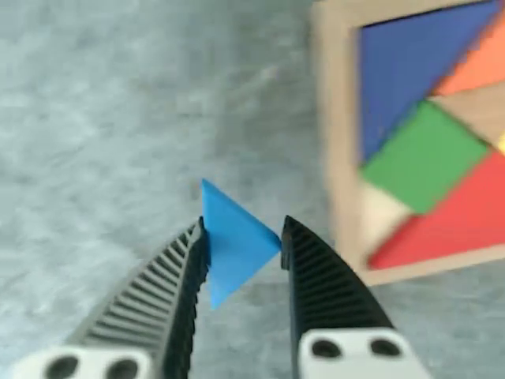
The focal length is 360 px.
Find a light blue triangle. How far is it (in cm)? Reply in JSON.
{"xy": [230, 256], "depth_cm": 12.0}
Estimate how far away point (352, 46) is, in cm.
12.0
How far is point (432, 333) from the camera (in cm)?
19.0
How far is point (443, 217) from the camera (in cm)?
14.6
